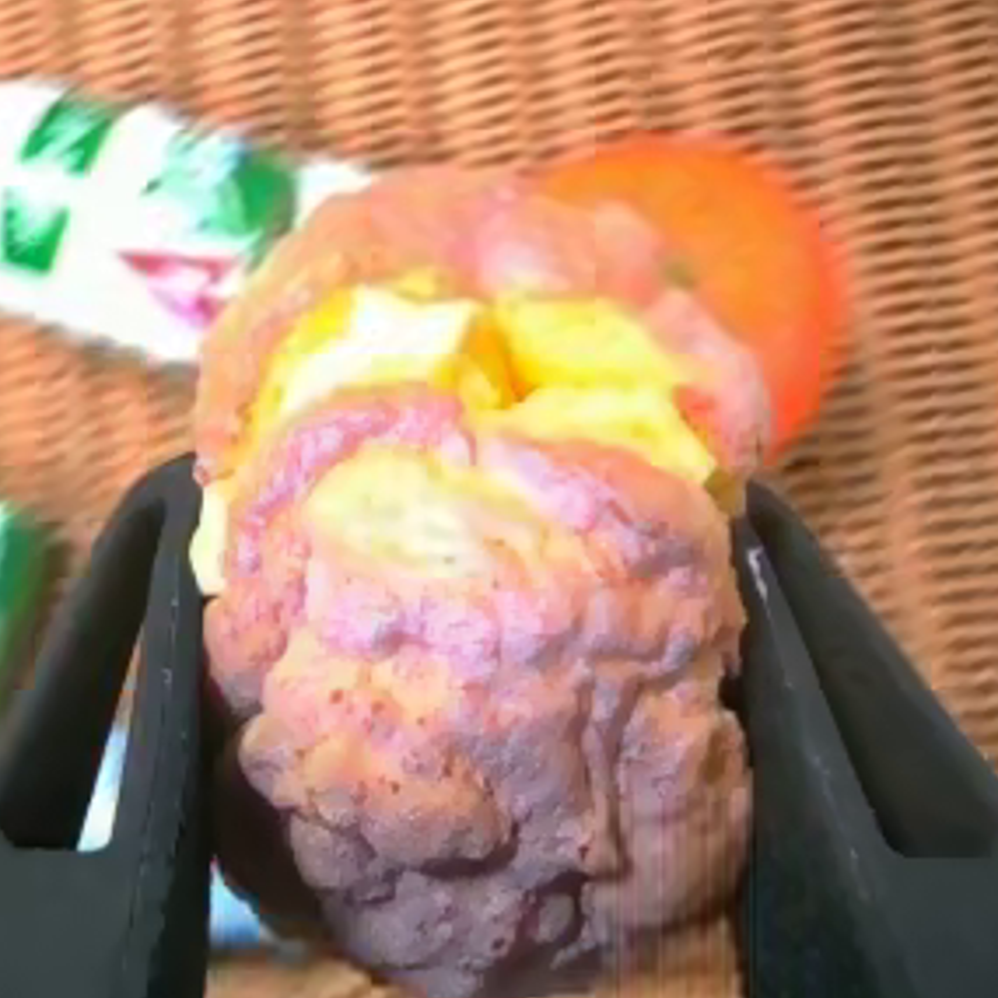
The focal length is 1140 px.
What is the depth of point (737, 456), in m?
0.113
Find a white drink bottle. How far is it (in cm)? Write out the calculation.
Pixel: (96, 208)
Edges: (32, 317), (97, 103)
Span in the image = √((97 − 32)² + (317 − 103)²) = 224 px
True span ≈ 4.6 cm
Depth = focal length × true span ÷ span in the image = 1140 × 4.6 ÷ 224 = 23.4 cm
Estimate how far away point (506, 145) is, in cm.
28.3
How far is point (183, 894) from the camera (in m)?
0.093
